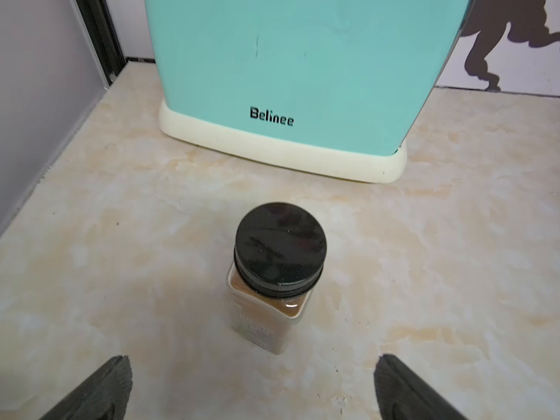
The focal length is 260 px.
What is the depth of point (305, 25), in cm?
18.5
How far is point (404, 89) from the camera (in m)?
0.20
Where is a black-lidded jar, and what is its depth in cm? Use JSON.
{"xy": [282, 244], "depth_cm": 11.7}
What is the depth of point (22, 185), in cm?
30.5
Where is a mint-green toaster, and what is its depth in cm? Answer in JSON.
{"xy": [297, 83], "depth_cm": 21.5}
